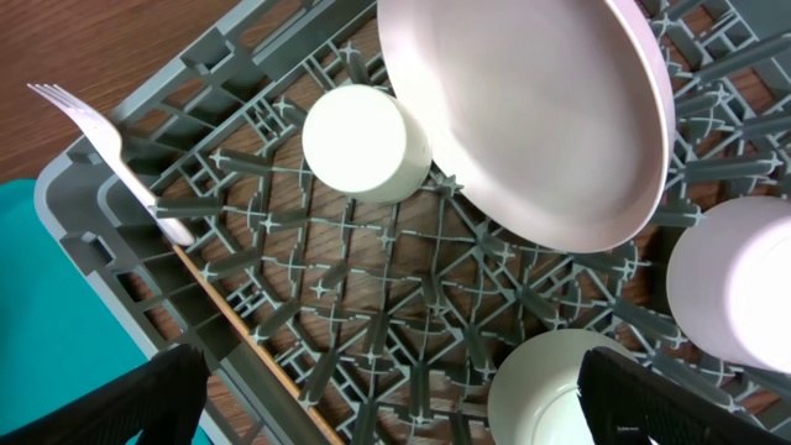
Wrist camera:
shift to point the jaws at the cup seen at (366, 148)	Left: 1.4 centimetres, up: 1.8 centimetres.
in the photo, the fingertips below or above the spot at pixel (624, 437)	Above.
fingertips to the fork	24.8 centimetres.
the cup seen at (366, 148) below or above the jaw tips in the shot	Above.
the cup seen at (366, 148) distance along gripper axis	13.5 centimetres.
